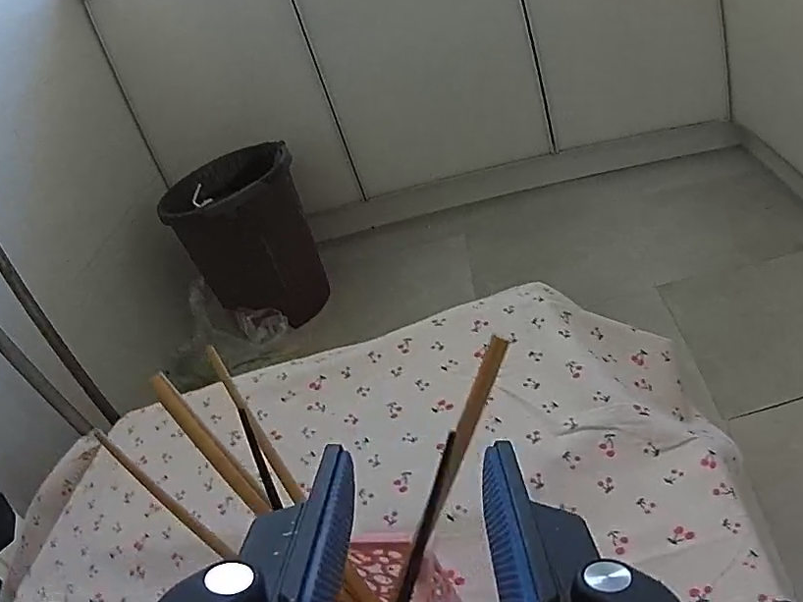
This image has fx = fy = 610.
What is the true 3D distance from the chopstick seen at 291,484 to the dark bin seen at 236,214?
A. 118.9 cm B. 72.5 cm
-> B. 72.5 cm
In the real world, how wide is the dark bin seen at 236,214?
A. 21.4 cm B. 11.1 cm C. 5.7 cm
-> A. 21.4 cm
